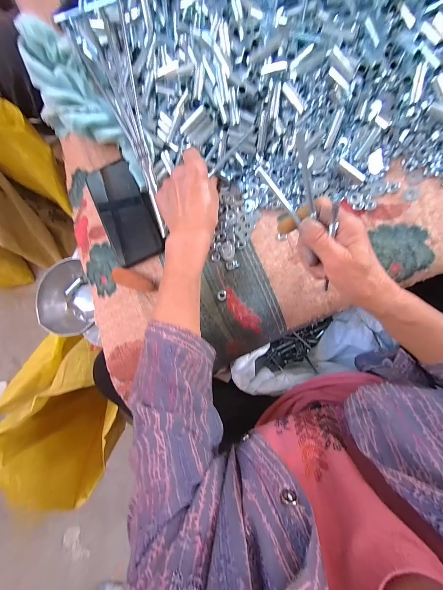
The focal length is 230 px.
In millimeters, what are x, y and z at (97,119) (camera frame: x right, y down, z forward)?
(-178, -251, 334)

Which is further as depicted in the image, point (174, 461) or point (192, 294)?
point (192, 294)

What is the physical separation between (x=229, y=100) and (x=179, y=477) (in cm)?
42.2

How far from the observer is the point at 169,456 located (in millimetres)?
212

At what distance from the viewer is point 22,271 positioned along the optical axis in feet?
3.063

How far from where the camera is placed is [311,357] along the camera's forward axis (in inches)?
21.16

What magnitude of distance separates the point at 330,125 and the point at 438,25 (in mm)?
159

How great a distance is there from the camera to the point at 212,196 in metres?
0.299

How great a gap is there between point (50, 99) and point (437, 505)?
23.00 inches

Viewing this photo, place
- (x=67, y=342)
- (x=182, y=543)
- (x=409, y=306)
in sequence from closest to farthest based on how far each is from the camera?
(x=182, y=543), (x=409, y=306), (x=67, y=342)

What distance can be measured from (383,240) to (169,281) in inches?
11.47

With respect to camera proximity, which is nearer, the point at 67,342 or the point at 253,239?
the point at 253,239

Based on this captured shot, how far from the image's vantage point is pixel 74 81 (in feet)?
1.089

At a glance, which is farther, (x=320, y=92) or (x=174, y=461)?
(x=320, y=92)

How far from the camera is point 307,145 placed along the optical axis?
316 mm

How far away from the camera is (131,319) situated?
0.368 meters

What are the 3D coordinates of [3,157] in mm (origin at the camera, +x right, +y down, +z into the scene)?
(-507, -319, 541)

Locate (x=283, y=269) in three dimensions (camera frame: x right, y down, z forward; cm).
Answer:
(9.0, -3.8, 34.1)

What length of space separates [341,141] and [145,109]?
28.5 centimetres

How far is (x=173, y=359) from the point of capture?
0.258m

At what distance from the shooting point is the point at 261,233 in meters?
0.350

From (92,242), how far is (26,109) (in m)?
0.364

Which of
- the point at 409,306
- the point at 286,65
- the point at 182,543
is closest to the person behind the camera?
the point at 182,543
